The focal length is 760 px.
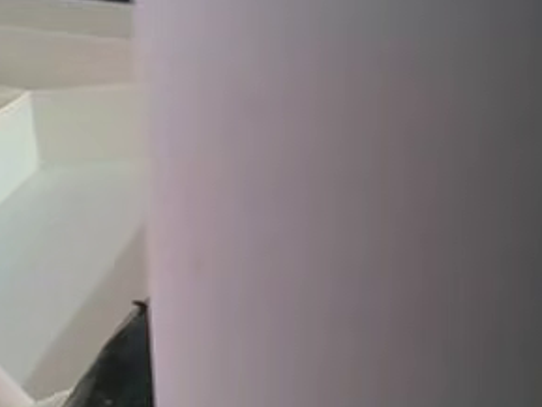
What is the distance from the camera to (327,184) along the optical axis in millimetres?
46

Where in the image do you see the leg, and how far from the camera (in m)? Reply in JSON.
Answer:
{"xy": [482, 231], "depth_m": 0.045}

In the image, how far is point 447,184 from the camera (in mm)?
44

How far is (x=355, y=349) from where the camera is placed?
50 millimetres

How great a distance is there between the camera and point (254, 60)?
0.153 ft

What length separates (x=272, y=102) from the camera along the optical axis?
47mm

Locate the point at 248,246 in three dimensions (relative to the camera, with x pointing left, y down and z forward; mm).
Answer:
(1, 3, 51)

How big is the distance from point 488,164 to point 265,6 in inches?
0.63

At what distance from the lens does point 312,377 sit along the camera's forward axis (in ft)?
0.168

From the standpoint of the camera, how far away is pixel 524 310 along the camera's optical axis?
1.84 inches

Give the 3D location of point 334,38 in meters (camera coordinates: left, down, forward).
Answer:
(-0.004, -0.009, 0.044)

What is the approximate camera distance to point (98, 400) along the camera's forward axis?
0.066 metres
